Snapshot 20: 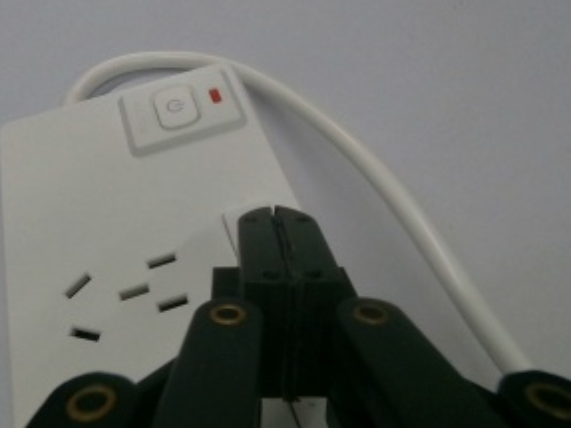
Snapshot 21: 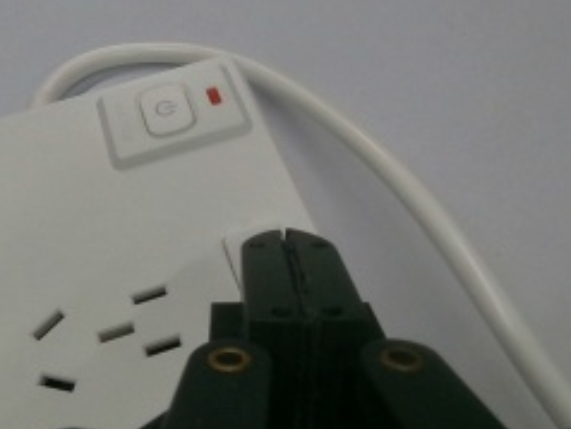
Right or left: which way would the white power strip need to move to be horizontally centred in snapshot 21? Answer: Right.
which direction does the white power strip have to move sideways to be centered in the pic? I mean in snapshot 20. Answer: Right.
